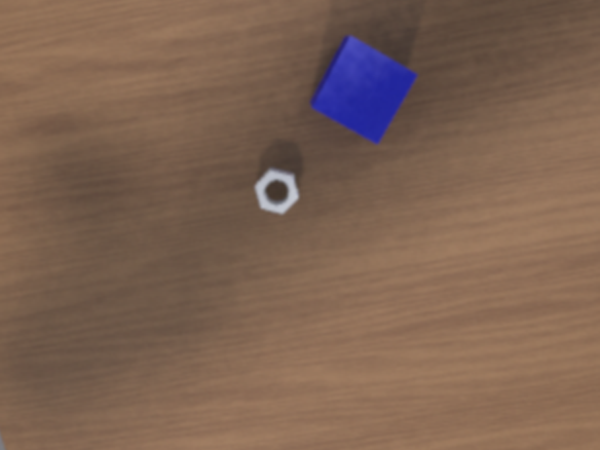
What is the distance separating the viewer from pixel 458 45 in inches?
14.68

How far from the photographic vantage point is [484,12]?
370 mm

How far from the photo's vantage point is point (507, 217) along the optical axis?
39.2 cm

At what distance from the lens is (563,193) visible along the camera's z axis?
390mm

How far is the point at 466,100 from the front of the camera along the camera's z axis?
0.38m

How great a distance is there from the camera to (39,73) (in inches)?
14.63

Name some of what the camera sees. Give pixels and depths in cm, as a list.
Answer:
- block [363,88]: 34.2 cm
- nut [277,203]: 38.2 cm
